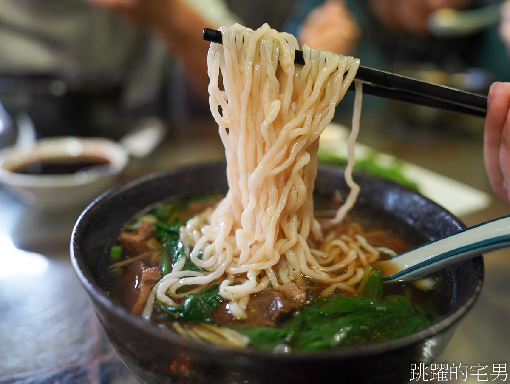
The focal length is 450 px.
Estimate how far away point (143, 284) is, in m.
0.218
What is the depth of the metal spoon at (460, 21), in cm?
70.7
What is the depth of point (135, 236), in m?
0.250
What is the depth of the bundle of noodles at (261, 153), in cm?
22.7
